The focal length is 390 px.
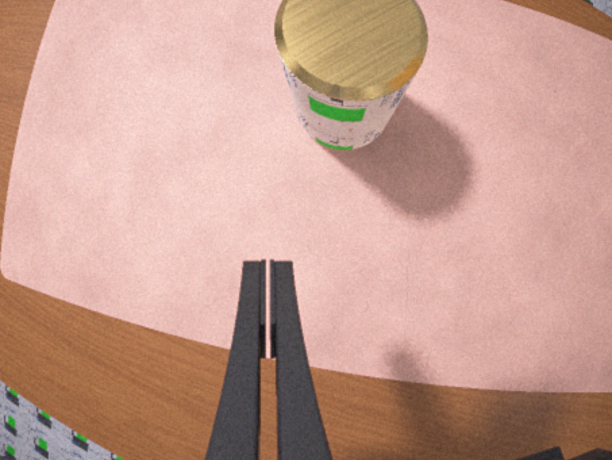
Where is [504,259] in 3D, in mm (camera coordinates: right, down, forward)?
(146, 22, 263)

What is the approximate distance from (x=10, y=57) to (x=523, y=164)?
1.544ft

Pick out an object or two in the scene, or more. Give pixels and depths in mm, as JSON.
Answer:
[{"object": "can", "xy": [349, 52], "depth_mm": 145}]

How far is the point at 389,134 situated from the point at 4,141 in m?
0.341

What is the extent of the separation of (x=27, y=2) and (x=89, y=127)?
184 mm

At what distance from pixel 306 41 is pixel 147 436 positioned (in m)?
0.316

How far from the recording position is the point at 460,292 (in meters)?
0.265

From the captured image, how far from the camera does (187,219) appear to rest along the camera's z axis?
275 mm

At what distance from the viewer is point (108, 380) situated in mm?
283

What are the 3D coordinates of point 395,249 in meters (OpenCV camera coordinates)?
(0.062, 0.014, 0.267)

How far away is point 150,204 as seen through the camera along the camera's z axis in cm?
27.6

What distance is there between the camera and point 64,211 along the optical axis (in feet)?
0.920

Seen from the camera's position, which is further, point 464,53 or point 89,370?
point 89,370

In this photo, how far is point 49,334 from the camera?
285 mm

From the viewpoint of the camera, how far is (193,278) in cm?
27.5

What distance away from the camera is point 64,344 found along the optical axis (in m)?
0.285

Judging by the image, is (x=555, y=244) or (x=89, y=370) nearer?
(x=555, y=244)
